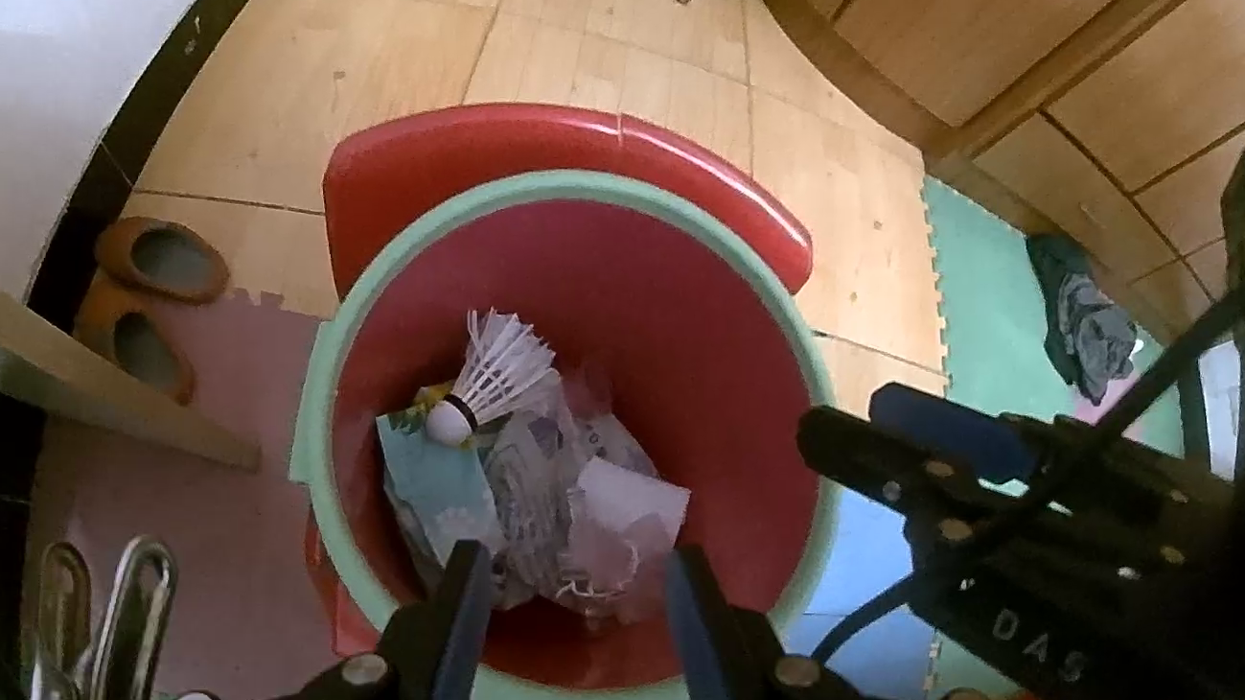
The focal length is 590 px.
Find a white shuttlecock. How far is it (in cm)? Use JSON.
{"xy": [504, 355], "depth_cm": 33.8}
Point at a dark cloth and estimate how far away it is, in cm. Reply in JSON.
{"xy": [1069, 290], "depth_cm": 104.6}
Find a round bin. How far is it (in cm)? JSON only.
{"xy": [622, 272], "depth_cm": 32.5}
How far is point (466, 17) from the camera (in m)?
0.878
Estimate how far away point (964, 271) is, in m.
1.032
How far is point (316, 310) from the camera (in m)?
0.715
